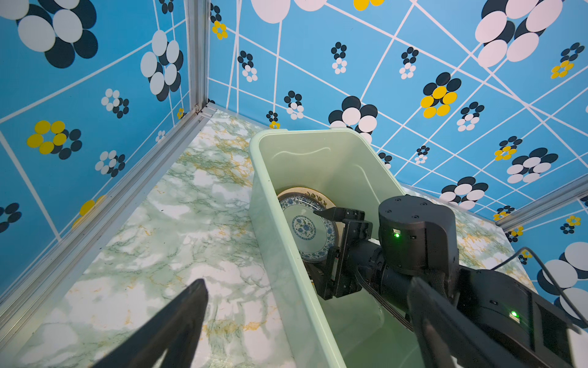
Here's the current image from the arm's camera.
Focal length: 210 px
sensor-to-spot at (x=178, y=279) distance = 34 cm
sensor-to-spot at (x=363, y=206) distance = 44 cm
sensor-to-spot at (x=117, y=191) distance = 42 cm
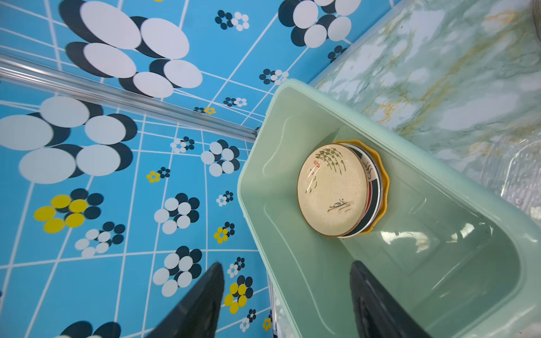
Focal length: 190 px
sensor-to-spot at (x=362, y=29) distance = 46 cm
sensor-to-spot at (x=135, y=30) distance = 40 cm
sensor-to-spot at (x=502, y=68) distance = 27 cm
